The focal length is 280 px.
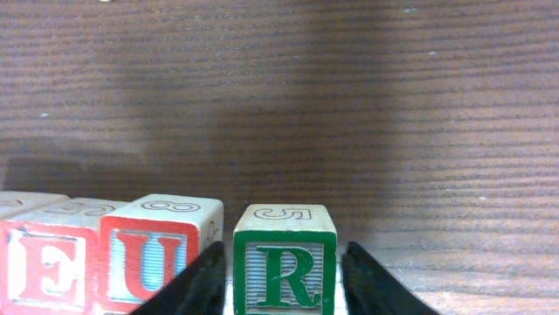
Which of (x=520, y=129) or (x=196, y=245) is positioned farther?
(x=520, y=129)

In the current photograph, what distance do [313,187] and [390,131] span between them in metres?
0.036

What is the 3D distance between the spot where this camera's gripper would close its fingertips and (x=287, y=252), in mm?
20

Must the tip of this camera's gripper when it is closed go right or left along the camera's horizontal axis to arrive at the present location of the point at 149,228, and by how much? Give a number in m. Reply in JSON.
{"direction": "left", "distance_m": 0.037}

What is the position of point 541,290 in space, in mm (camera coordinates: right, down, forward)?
(102, 52, 111)

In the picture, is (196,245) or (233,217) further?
(233,217)

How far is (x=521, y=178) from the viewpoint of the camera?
10.7 cm

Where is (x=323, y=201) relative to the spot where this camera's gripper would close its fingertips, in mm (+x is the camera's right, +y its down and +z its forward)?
(17, -17, 15)

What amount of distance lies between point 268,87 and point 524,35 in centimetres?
9.5

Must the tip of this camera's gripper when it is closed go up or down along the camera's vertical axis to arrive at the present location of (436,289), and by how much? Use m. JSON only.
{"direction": "down", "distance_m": 0.018}

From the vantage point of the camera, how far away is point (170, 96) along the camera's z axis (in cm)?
10.8

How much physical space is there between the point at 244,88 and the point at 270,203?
0.045 metres

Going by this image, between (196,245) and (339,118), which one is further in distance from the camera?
(339,118)

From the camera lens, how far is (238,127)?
0.355ft

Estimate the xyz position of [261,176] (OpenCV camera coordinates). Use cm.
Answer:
(-0.8, 0.7, 11.0)

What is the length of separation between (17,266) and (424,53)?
0.493 ft

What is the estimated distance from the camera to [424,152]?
10.7cm

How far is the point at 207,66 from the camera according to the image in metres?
0.106

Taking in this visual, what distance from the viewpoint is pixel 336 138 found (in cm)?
10.8

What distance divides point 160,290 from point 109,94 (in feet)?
0.261

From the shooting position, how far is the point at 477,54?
10.3 cm

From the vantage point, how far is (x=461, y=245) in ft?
0.361

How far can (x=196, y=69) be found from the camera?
107 mm

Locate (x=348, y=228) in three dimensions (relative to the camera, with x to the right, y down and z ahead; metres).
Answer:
(0.026, 0.028, 0.111)
